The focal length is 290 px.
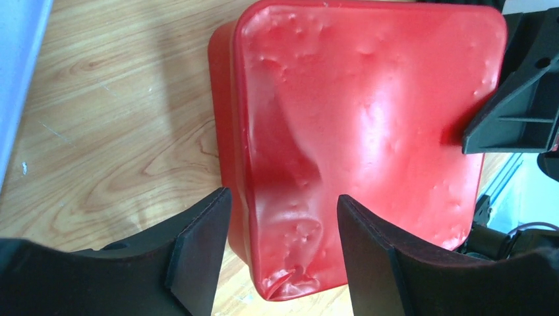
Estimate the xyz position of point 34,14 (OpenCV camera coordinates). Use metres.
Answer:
(-0.117, -0.069, 0.132)

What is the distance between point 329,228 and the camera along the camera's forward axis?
0.159m

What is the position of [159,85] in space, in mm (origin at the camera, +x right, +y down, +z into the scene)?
(-78, -47, 176)

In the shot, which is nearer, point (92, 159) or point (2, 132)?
point (2, 132)

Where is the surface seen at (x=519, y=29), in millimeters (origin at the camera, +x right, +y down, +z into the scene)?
(177, -99, 212)

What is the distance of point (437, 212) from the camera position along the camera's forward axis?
0.687 ft

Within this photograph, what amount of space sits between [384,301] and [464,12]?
0.597 ft

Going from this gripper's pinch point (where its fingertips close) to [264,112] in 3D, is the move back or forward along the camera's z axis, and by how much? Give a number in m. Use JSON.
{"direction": "back", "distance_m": 0.026}

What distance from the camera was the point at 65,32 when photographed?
145 millimetres

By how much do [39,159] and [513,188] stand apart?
2.840 feet

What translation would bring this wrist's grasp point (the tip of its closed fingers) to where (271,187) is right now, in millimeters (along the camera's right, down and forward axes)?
(-5, -6, -14)

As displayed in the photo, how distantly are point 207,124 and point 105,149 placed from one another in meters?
0.064

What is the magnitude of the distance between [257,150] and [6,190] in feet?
0.434

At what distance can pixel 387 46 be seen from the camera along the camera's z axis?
0.156 meters

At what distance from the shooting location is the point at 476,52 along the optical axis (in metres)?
0.183

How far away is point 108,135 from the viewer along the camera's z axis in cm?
16.6

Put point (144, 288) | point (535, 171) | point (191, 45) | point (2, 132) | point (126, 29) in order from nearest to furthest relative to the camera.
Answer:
1. point (144, 288)
2. point (2, 132)
3. point (126, 29)
4. point (191, 45)
5. point (535, 171)

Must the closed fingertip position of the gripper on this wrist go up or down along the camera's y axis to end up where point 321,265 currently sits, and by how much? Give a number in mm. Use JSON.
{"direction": "down", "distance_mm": 41}

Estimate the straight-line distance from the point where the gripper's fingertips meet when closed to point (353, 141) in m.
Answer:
0.050

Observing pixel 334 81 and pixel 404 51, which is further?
pixel 404 51

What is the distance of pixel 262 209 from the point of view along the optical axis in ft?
0.448

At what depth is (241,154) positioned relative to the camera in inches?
4.97

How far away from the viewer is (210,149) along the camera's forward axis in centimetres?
20.6

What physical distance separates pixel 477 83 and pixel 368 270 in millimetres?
170

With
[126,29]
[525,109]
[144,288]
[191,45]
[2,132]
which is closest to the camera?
[144,288]

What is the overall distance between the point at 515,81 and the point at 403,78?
9.4cm

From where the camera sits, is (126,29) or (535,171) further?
(535,171)
